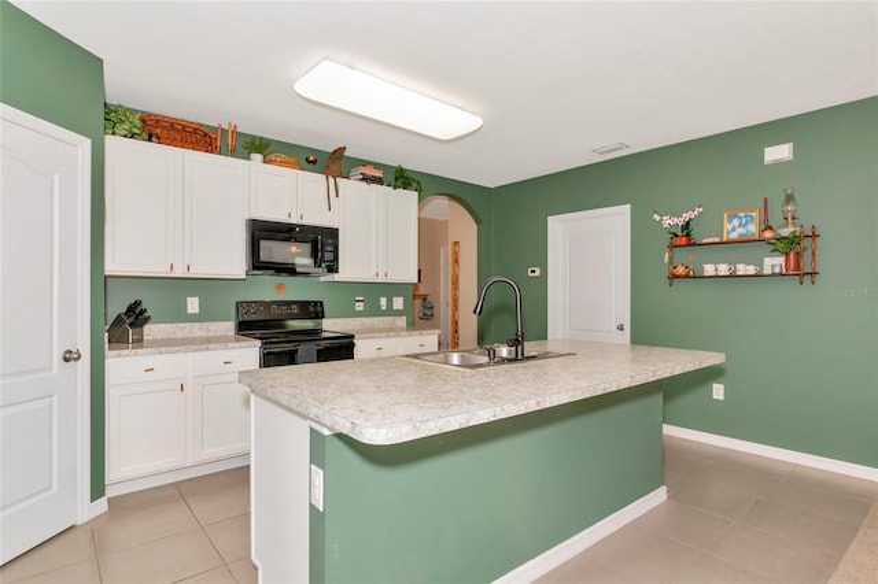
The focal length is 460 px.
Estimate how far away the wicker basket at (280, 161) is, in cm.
364.3
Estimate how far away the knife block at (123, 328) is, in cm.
290.2
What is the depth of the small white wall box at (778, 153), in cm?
335.4
